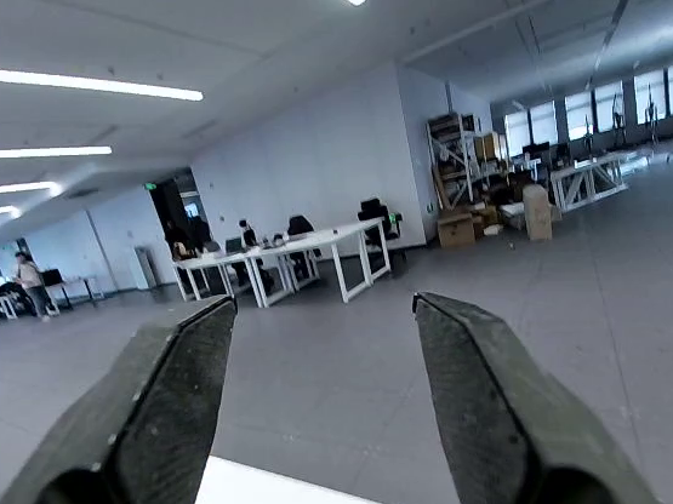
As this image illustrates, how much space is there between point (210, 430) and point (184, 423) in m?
0.012

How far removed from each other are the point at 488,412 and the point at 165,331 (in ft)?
0.197

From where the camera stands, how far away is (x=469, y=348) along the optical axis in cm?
6.8

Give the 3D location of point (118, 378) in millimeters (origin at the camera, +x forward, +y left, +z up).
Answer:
(59, 36, -21)

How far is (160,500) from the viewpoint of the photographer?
2.28 inches

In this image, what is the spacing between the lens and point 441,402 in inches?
3.18

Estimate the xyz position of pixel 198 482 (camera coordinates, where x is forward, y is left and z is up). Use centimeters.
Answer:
(7.0, 2.8, -4.6)

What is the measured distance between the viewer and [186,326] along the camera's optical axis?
0.071 meters

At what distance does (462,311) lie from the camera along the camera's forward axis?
76mm

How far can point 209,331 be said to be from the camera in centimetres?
7.9

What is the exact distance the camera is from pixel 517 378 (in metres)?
0.060

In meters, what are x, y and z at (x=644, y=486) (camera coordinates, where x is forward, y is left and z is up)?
(0.048, -0.042, -0.032)

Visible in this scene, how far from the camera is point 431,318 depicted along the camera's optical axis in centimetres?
8.8

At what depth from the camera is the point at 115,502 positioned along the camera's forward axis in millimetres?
51
